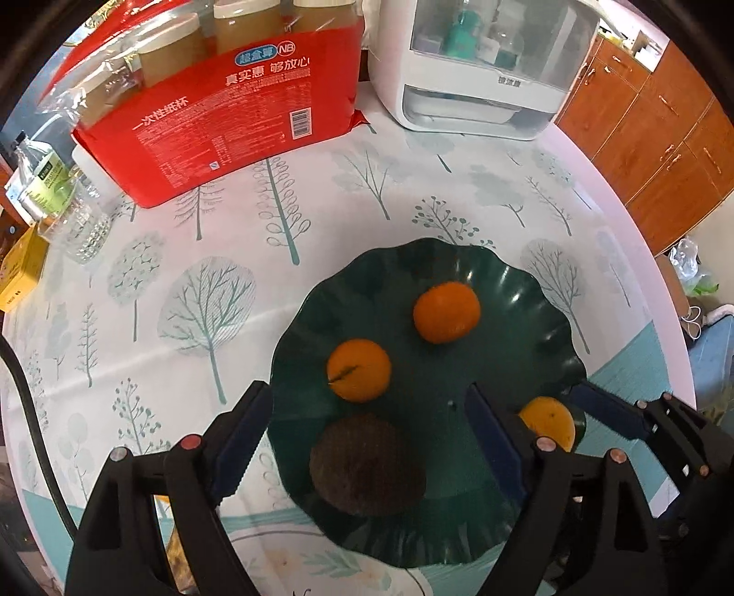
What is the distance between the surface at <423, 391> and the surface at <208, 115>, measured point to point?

291 millimetres

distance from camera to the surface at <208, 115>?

176 millimetres

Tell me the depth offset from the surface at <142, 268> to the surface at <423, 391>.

-29 millimetres

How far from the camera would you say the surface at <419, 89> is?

224 millimetres

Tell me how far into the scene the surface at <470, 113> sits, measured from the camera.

276 millimetres

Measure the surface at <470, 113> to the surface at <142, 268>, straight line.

417 millimetres

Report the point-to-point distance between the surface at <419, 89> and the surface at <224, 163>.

221 millimetres

